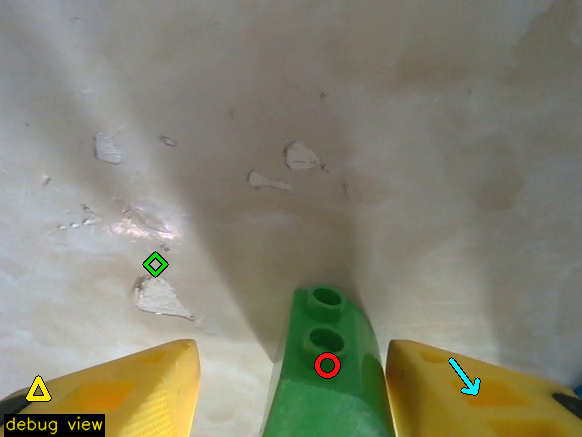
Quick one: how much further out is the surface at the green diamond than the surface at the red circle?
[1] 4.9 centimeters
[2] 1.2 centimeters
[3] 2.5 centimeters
[3]
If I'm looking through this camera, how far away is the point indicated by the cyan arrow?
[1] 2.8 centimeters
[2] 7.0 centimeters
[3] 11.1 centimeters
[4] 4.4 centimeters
[2]
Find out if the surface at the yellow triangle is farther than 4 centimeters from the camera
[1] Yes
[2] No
[1]
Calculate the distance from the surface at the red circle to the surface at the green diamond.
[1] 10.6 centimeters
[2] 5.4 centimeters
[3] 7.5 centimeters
[2]
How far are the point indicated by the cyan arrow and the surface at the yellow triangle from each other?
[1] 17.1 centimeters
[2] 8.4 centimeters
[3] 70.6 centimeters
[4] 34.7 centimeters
[2]
